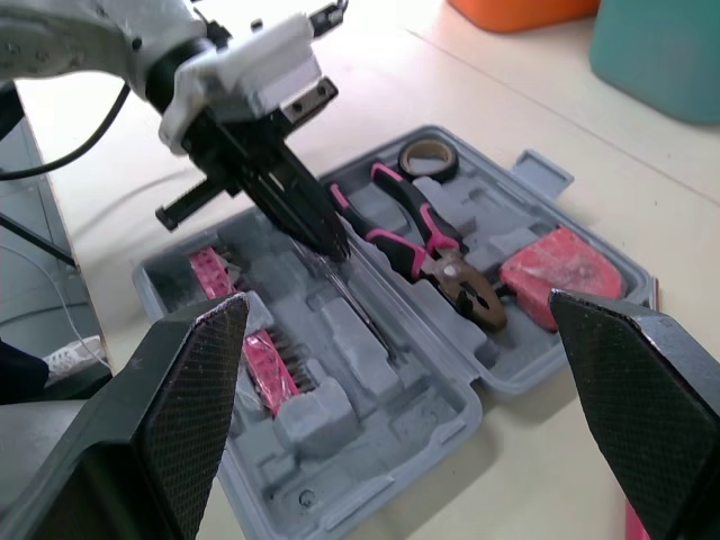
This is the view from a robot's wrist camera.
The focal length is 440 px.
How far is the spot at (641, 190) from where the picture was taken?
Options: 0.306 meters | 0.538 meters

0.306 meters

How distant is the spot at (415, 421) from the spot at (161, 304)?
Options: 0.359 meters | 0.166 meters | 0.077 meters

0.166 meters

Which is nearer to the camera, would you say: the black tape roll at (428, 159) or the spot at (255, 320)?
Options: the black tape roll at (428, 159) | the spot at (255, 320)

the spot at (255, 320)

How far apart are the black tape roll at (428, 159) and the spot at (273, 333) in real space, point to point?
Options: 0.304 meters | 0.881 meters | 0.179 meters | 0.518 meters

0.179 meters

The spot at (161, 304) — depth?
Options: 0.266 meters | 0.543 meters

0.266 meters

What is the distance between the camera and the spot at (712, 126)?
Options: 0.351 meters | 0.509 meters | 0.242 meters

0.351 meters

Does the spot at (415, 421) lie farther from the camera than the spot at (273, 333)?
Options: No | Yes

No

